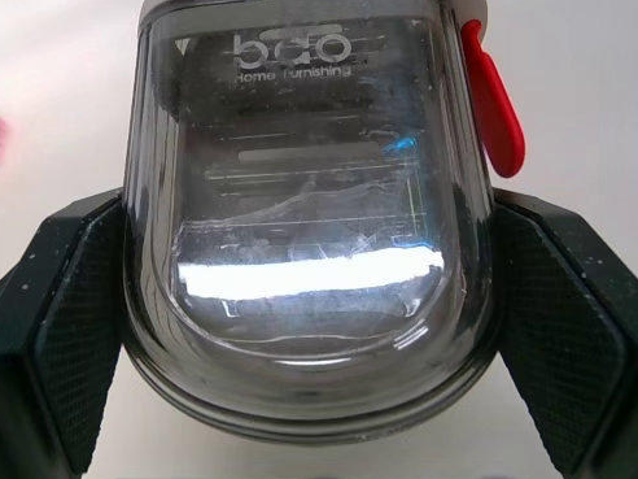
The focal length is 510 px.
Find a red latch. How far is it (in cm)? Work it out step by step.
Position in the image: (497, 121)
Edges: (461, 33), (517, 173)
Span in pixels = sqrt((517 - 461)^2 + (173 - 33)^2) = 151 px
True span: about 3.1 cm
Distance = focal length * true span / span in pixels = 510 * 3.1 / 151 = 10.5 cm
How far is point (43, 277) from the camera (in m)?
0.066
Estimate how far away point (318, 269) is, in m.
0.080
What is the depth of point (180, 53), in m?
0.098
